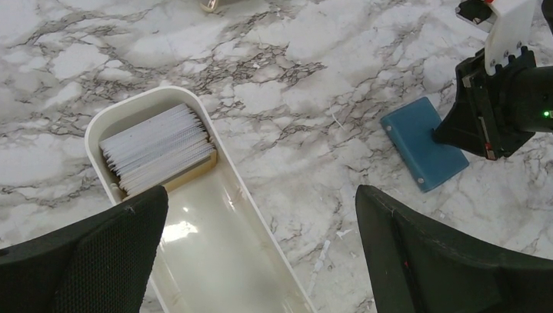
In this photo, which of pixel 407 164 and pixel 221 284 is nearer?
pixel 221 284

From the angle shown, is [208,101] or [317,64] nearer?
[208,101]

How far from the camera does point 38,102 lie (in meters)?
0.348

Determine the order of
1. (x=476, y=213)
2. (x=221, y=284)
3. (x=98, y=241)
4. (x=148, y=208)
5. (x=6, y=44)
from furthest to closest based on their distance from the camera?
(x=476, y=213) → (x=6, y=44) → (x=221, y=284) → (x=148, y=208) → (x=98, y=241)

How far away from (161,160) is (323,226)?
7.28 inches

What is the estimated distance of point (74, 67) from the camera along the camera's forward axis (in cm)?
36.7

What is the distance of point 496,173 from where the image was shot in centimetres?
43.2

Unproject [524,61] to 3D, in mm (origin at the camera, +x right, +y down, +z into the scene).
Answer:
(229, -88, 301)

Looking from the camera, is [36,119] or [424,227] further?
[36,119]

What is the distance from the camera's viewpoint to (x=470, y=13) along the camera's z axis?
28.2 cm

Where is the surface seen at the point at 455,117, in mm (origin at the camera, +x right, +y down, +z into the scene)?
(196, -43, 360)

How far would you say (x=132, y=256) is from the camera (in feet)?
0.368

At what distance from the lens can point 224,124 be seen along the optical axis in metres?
0.381

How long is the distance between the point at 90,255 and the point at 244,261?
268mm

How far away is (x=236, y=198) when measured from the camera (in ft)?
1.168

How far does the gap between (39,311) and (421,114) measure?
42.3cm

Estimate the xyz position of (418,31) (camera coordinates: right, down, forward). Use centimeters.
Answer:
(20.7, -18.1, 47.7)

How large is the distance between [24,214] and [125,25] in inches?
9.15

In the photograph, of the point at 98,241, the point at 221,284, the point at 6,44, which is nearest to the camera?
the point at 98,241

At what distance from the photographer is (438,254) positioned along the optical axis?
7.6 cm

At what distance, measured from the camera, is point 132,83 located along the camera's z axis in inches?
14.72

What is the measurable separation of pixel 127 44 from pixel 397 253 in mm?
390

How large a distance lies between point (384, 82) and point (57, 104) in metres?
0.388
